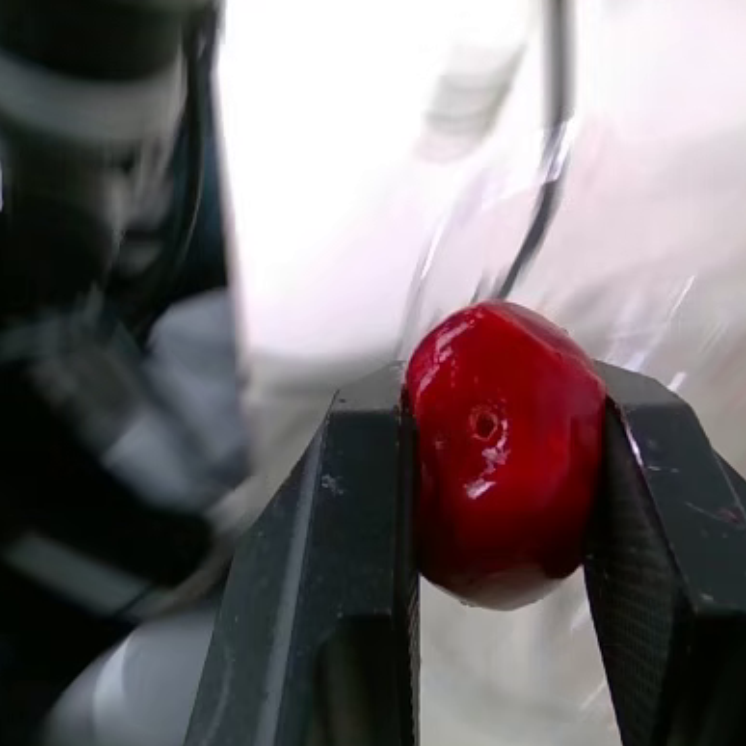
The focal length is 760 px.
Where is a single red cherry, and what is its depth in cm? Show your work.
Location: (504, 448)
Edges: (506, 301), (506, 608)
Apparent size = 608 - 301 = 307 px
Real size ~ 3.2 cm
Depth = focal length * real size / apparent size = 760 * 3.2 / 307 = 7.9 cm
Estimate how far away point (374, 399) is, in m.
0.079
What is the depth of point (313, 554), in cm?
6.0
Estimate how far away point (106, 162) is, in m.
0.229
